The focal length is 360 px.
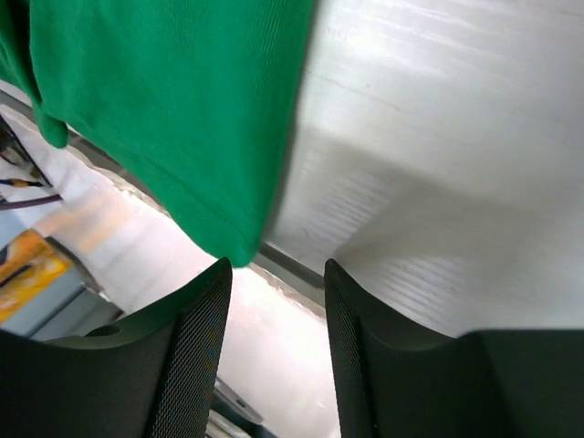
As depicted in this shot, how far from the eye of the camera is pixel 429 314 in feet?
0.434

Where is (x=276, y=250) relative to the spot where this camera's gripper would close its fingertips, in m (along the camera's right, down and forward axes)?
(-0.001, -0.004, 0.021)

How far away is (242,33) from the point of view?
9.2cm

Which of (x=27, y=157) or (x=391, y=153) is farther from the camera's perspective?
(x=27, y=157)

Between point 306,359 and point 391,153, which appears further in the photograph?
point 306,359

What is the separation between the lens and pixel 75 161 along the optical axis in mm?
242

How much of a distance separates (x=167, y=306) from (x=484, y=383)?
3.09 inches

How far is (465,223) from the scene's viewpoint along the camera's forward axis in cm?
9.5

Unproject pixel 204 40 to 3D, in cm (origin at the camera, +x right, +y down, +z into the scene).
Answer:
(-2.5, -5.2, 10.1)

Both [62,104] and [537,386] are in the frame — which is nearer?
[537,386]

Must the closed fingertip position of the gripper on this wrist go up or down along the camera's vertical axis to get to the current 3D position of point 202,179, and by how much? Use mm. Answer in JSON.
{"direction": "up", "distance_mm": 35}

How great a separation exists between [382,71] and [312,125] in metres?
0.028

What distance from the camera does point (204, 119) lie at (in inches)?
4.98

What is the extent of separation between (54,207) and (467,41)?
0.464 metres

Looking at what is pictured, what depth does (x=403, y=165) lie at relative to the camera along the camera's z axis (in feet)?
0.308

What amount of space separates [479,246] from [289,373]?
234 millimetres

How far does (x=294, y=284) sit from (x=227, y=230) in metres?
0.045

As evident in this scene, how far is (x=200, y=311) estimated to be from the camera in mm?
97

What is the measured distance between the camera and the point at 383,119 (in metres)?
0.088

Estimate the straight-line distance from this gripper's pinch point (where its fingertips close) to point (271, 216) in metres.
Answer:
0.020

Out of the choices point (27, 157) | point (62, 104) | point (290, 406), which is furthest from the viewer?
point (290, 406)

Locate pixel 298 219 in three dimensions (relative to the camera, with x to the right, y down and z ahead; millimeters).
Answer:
(3, -2, 140)

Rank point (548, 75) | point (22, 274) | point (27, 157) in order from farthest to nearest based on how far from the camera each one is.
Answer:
point (22, 274) → point (27, 157) → point (548, 75)

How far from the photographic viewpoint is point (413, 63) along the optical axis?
7.5cm

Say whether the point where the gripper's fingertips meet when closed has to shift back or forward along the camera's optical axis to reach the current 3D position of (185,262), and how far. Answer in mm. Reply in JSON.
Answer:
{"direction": "forward", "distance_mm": 110}

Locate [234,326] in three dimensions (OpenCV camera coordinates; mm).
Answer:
(-47, 83, 292)

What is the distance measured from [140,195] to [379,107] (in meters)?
0.174
